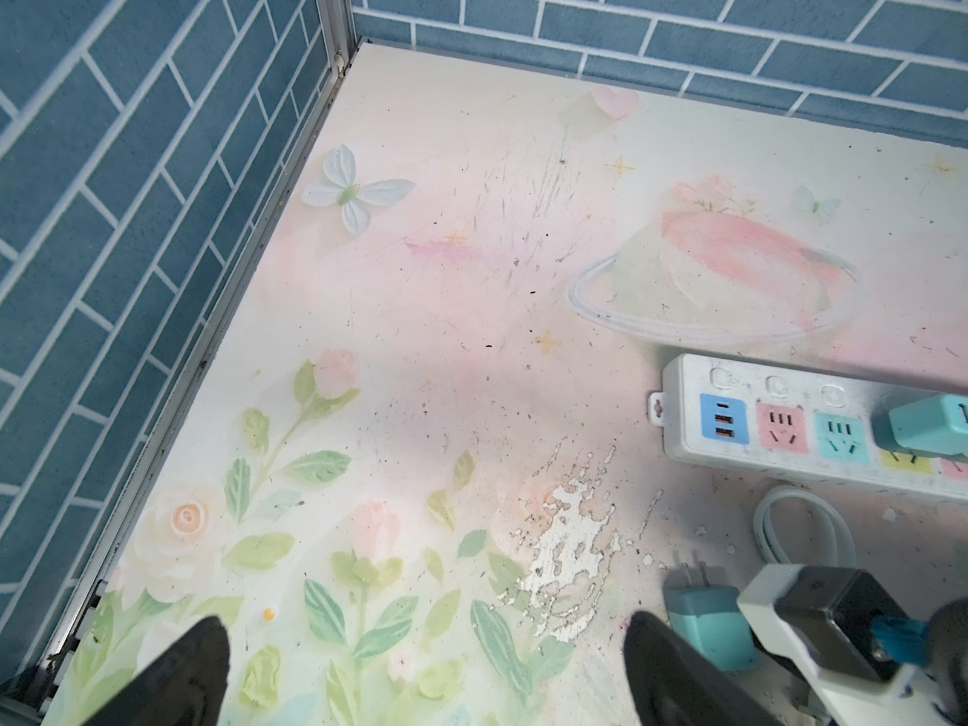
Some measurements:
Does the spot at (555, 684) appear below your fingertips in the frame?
Yes.
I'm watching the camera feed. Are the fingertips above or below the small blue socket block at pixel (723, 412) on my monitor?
The fingertips appear below the small blue socket block at pixel (723, 412) in the 2D image.
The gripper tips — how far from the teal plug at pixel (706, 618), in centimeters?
The Euclidean distance from the gripper fingertips to the teal plug at pixel (706, 618) is 27.7 cm.
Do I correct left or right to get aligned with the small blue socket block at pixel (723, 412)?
Relative to the gripper, the small blue socket block at pixel (723, 412) is on the right.
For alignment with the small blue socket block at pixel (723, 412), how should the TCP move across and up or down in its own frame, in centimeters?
Aligning the claw with the small blue socket block at pixel (723, 412) in the tool frame takes 23.2 cm to the right and 7.0 cm down.
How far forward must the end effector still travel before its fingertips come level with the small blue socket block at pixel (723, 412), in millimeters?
For the fingertips to be even with the small blue socket block at pixel (723, 412), the arm must advance 211 mm.
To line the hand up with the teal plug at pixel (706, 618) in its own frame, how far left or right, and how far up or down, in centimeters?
To line the gripper up with the teal plug at pixel (706, 618) in its own frame, it should move 19.0 cm to the right and 16.4 cm down.
